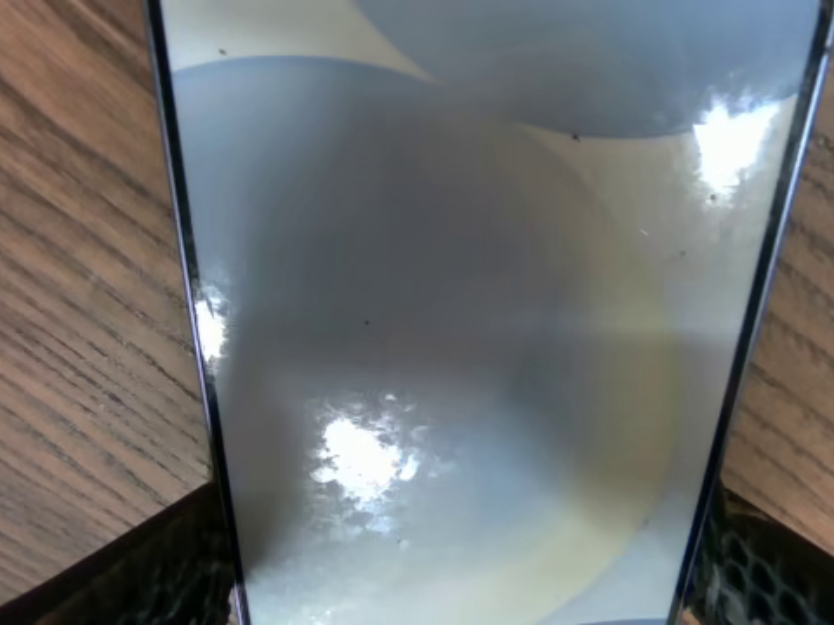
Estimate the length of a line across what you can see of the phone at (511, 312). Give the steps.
Real size ≈ 7.5 cm
Edges: (197, 312), (761, 312)
Size in pixels = 761 − 197 = 564 px
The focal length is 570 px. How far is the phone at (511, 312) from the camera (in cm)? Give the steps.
Depth = focal length × real size ÷ size in pixels = 570 × 7.5 ÷ 564 = 7.6 cm
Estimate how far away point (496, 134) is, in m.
0.067
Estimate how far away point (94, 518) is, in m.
0.102
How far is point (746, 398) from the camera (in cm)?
9.4
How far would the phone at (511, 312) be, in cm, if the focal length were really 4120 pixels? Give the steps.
Depth = focal length × real size ÷ size in pixels = 4120 × 7.5 ÷ 564 = 54.8 cm
